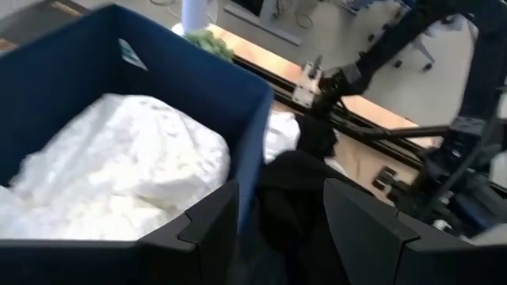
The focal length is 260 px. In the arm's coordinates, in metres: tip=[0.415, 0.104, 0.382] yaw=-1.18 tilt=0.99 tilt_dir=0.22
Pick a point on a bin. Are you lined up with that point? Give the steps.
Bin: pixel (78, 64)
Spot straight below the gripper: (214, 274)
Gap right in the picture ≈ -0.207 m
Gap up in the picture ≈ 0.230 m
Picture right, in the arm's axes = (cos(yaw), sin(yaw)) = (cos(-1.18), sin(-1.18)) = (0.381, -0.925)
Picture up, in the arm's axes = (-sin(yaw), cos(yaw)) = (0.925, 0.381)
Move = gap right × picture right + gap up × picture up = -0.207 × (0.381, -0.925) + 0.230 × (0.925, 0.381) = (0.134, 0.279) m
New position = tip + move = (0.415, 0.104) + (0.134, 0.279) = (0.549, 0.383) m
Length of the move = √(0.134² + 0.279²) = 0.310 m
Lined up (within 0.02 m)? 0.310 ≥ 0.02, so no
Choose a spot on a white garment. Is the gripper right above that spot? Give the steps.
White garment: pixel (132, 162)
Spot straight below the gripper: (214, 274)
Gap right in the picture ≈ -0.119 m
Gap up in the picture ≈ 0.127 m
Picture right, in the arm's axes = (cos(yaw), sin(yaw)) = (cos(-1.18), sin(-1.18)) = (0.381, -0.925)
Picture up, in the arm's axes = (-sin(yaw), cos(yaw)) = (0.925, 0.381)
Move = gap right × picture right + gap up × picture up = -0.119 × (0.381, -0.925) + 0.127 × (0.925, 0.381) = (0.072, 0.158) m
New position = tip + move = (0.415, 0.104) + (0.072, 0.158) = (0.487, 0.262) m
Length of the move = √(0.072² + 0.158²) = 0.174 m
Lined up (within 0.02 m)? 0.174 ≥ 0.02, so no
